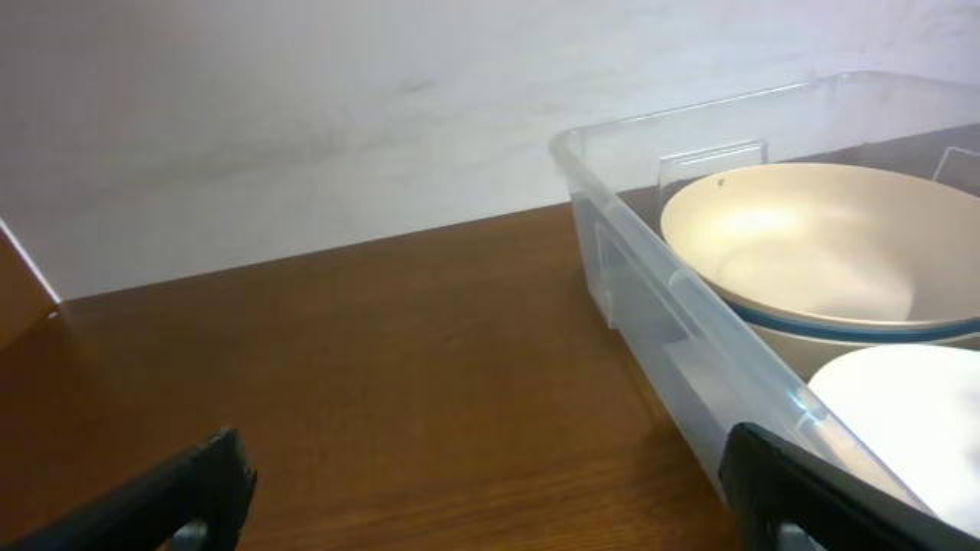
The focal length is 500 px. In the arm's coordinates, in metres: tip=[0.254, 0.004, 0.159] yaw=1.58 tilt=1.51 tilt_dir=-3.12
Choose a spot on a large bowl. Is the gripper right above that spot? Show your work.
Large bowl: at (829, 244)
Where the gripper would land: below the image
Gap right in the image: about 0.244 m
Gap up in the image: about 0.280 m
Image right, in the arm's axes = (cos(yaw), sin(yaw)) = (cos(1.58), sin(1.58)) = (-0.009, 1.000)
Image up, in the arm's axes = (-sin(yaw), cos(yaw)) = (-1.000, -0.009)
Move = gap right * image right + gap up * image up = 0.244 * (-0.009, 1.000) + 0.280 * (-1.000, -0.009) = (-0.282, 0.241) m
Goal = tip + move = (0.254, 0.004) + (-0.282, 0.241) = (-0.028, 0.245) m
Length of the move = sqrt((-0.282)^2 + 0.241^2) = 0.371 m
Lined up (within 0.02 m)? 0.371 >= 0.02, so no
